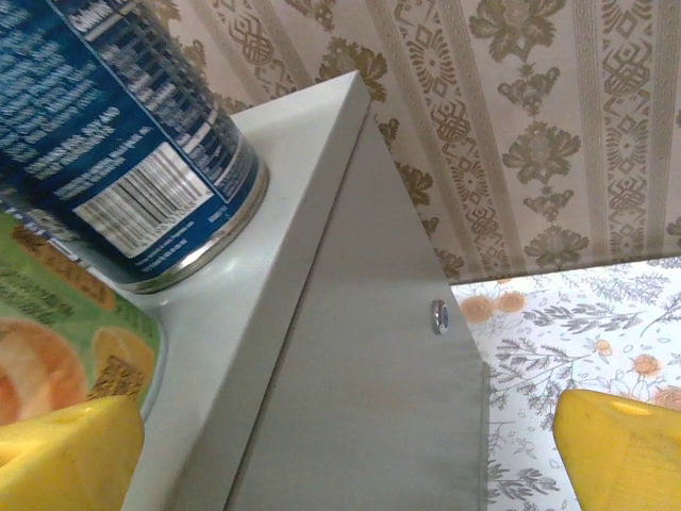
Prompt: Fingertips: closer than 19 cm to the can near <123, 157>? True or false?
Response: True.

